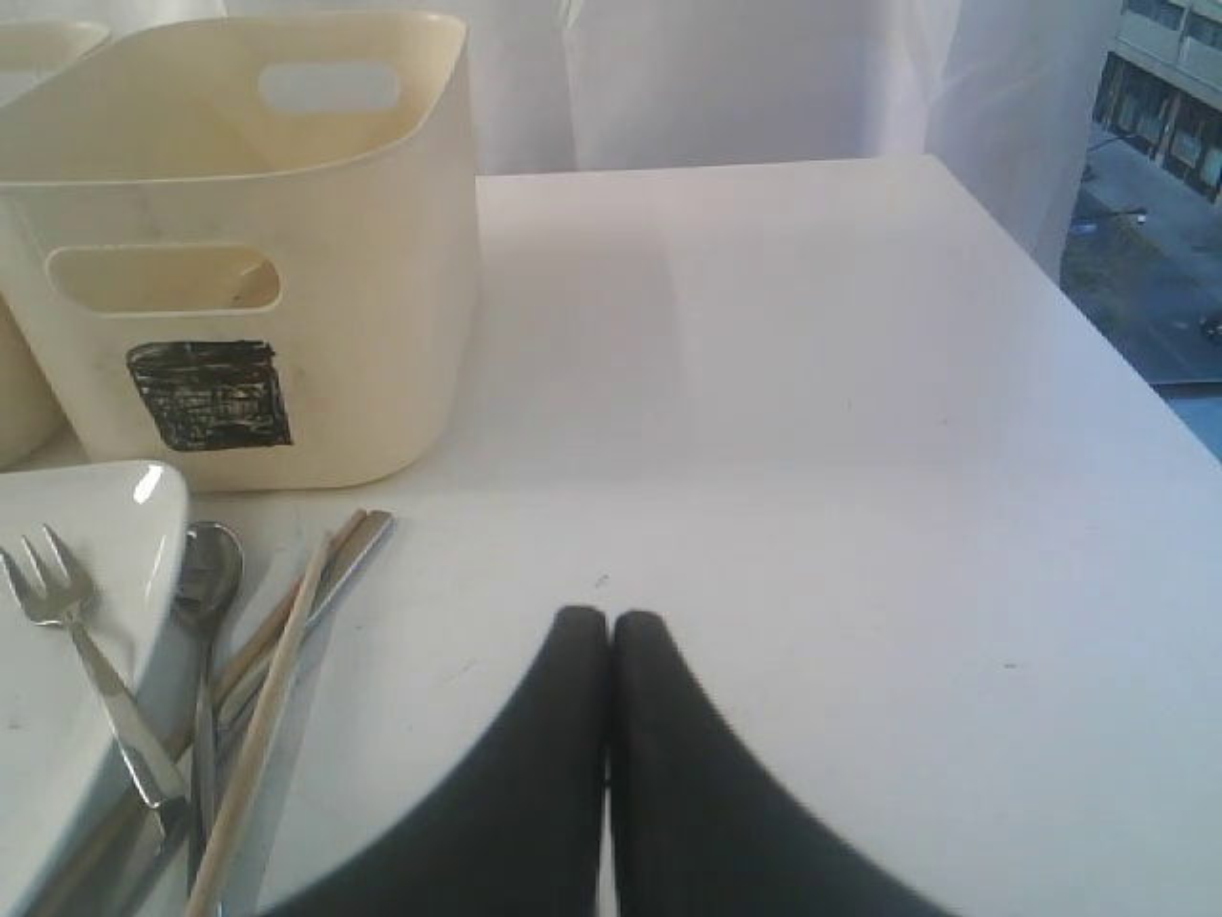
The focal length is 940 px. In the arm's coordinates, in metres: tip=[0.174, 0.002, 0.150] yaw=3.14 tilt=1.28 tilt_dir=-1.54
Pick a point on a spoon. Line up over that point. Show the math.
Spoon: at (201, 575)
Where the gripper would land: below the picture
Offset right in the picture: about -0.159 m
Offset up in the picture: about 0.168 m
Picture right, in the arm's axes = (cos(yaw), sin(yaw)) = (cos(3.14), sin(3.14)) = (-1.000, 0.002)
Picture up, in the arm's axes = (-sin(yaw), cos(yaw)) = (-0.002, -1.000)
Move = offset right * picture right + offset up * picture up = -0.159 * (-1.000, 0.002) + 0.168 * (-0.002, -1.000) = (0.159, -0.168) m
Target = tip + move = (0.174, 0.002) + (0.159, -0.168) = (0.333, -0.166) m
Distance to move = sqrt(0.159^2 + (-0.168)^2) = 0.231 m
Lined up before moving (within 0.02 m)? 0.231 >= 0.02, so no
